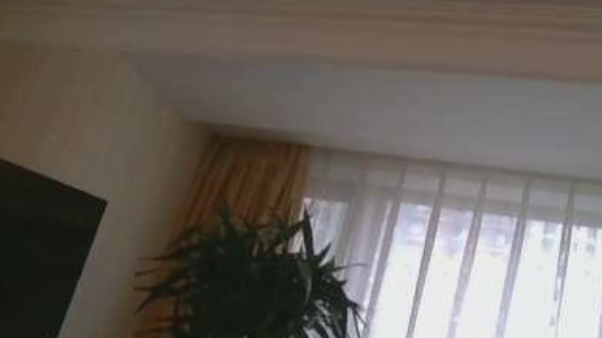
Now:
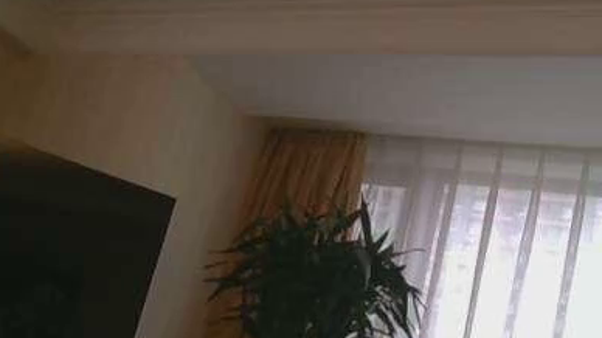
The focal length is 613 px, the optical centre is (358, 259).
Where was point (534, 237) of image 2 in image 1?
[475, 257]
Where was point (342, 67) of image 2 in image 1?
[289, 75]
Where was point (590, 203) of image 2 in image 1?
[530, 226]
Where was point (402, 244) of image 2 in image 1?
[343, 258]
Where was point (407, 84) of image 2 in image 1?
[355, 97]
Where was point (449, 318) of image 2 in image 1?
[388, 336]
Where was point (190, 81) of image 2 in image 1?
[128, 80]
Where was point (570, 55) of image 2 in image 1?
[517, 76]
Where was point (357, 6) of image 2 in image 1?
[307, 15]
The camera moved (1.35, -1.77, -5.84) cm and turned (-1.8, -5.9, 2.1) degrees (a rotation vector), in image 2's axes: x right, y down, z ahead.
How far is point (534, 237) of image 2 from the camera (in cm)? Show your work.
In image 1: (475, 257)
Lens distortion: small
Corrected for the turn = (475, 257) rotated by (1.8, 5.9, -2.1) degrees = (542, 232)
Parallax in x = 542 - 534 = 8 px, too small to triangulate
Estimated depth: about 264.2 cm
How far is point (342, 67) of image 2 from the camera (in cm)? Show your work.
In image 1: (289, 75)
Lens distortion: small
Corrected for the turn = (289, 75) rotated by (1.8, 5.9, -2.1) degrees = (345, 57)
Parallax in y = 57 - 67 = -10 px
Pixels from centre = 57 - 259 = -202 px
Depth = (focal length * move down - pixels from centre * move ahead) / parallax = (613 * (-1.77) - (-202) * (-5.84)) / (-10) = (-1085.01 - 1179.68) / (-10) = -2264.69 / (-10) = 226.5 cm
